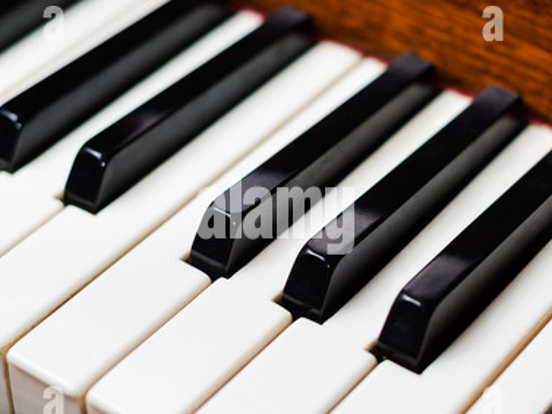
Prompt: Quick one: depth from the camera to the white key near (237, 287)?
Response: 37.8 cm.

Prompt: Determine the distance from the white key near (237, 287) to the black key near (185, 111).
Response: 6.4 cm.

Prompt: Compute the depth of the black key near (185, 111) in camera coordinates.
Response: 42.3 cm.

